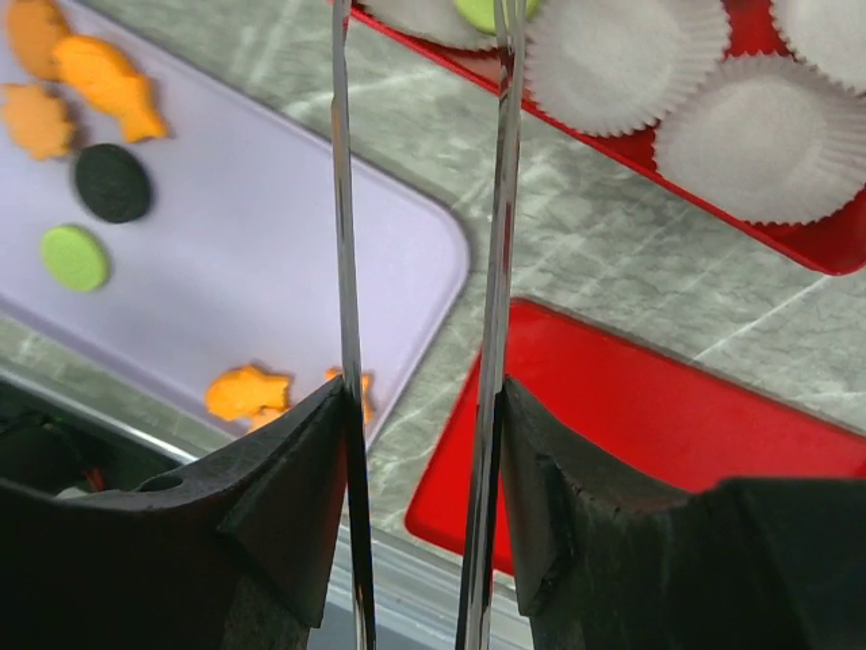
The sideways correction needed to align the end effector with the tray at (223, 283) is 5 inches left.
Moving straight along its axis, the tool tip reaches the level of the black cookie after 7 inches.
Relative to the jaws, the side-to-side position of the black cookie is 7 inches left.
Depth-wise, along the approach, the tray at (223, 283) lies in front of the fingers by 6 inches.
